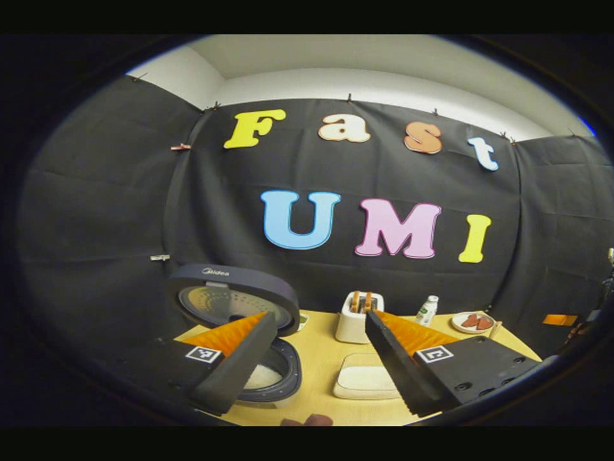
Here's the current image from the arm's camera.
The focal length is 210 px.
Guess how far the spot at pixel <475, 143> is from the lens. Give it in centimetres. About 63.2 centimetres from the camera.
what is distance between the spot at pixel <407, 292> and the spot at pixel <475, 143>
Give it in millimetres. The distance is about 870 millimetres.
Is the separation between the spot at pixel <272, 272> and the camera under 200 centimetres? yes
